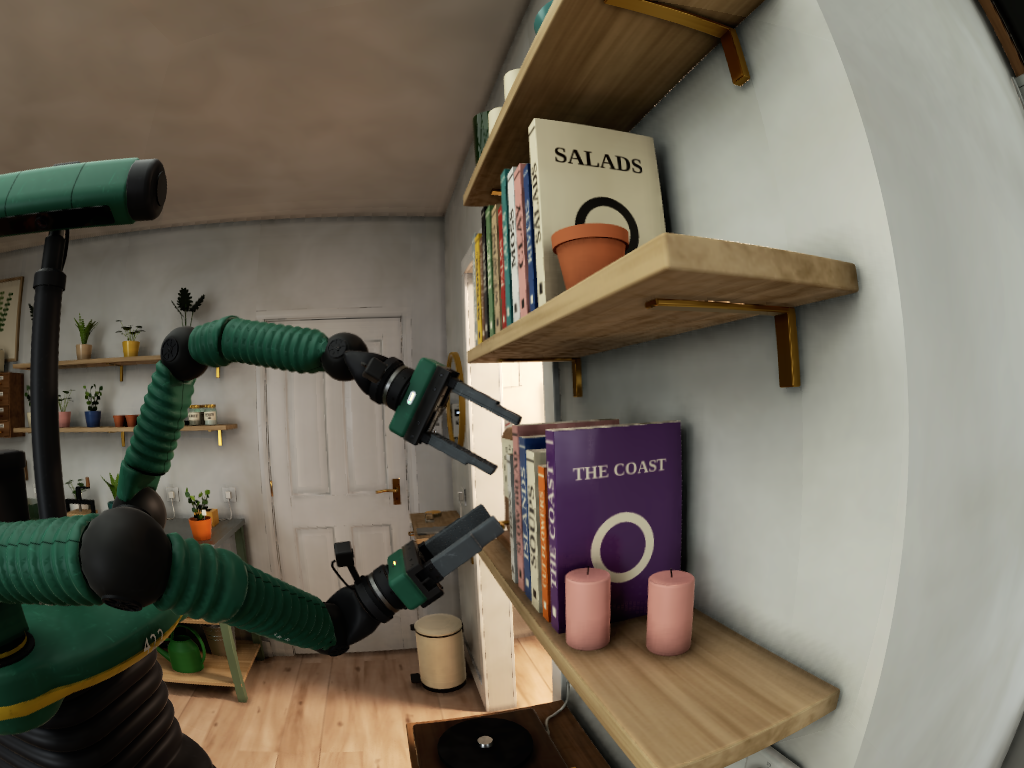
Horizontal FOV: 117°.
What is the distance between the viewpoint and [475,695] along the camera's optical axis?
86.22 inches

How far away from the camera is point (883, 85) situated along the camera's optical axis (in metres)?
0.32

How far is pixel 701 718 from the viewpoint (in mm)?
338

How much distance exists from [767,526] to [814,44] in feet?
1.58

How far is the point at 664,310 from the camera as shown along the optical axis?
17.10 inches

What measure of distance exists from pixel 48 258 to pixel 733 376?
0.96m

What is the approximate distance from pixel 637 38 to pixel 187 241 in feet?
9.48

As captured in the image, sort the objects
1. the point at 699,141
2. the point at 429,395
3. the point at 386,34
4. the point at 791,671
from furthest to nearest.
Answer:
the point at 386,34, the point at 429,395, the point at 699,141, the point at 791,671

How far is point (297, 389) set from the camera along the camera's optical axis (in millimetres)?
2614

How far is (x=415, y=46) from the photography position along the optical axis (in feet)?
4.22

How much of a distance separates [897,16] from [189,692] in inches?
133.24

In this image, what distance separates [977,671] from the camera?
35.7 cm

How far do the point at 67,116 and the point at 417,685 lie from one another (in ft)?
10.03

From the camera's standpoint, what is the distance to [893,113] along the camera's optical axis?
322 millimetres

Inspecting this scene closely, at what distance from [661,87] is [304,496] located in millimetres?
2651

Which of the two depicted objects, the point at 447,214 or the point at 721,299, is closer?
the point at 721,299

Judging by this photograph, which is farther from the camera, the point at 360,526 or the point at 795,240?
the point at 360,526

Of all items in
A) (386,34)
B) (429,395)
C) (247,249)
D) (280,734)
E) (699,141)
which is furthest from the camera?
(247,249)

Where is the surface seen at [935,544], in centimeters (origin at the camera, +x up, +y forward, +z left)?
(-14.0, 30.9, -36.9)

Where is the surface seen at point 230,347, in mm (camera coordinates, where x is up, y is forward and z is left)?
(57, 691, 437)

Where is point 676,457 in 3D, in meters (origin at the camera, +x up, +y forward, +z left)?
(-0.090, 0.587, -0.202)

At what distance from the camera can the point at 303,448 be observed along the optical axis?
260.9cm

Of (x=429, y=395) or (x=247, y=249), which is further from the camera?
(x=247, y=249)
